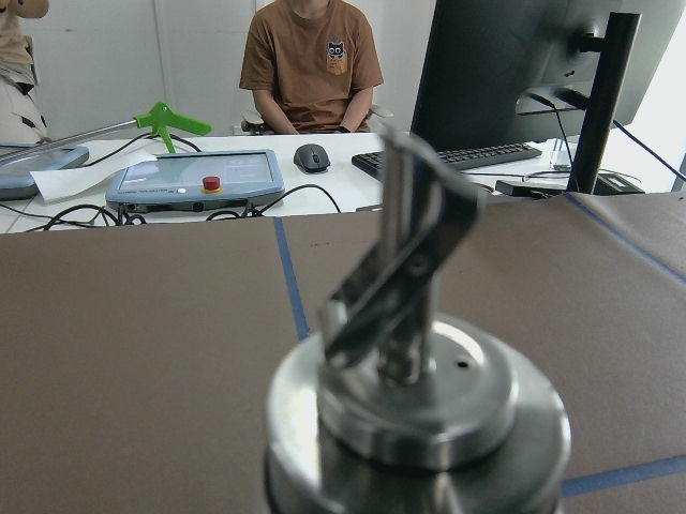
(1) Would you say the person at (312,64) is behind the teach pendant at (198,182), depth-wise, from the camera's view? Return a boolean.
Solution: true
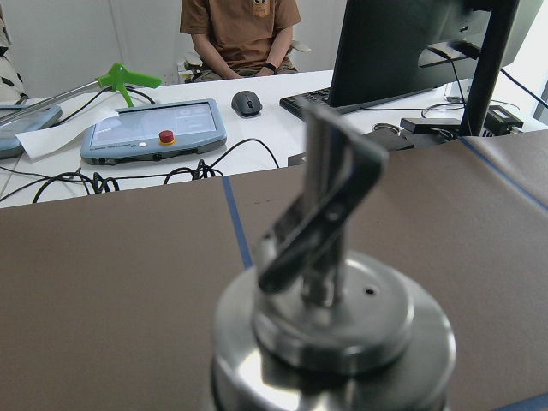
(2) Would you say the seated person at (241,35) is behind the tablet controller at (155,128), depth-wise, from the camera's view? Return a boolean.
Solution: true
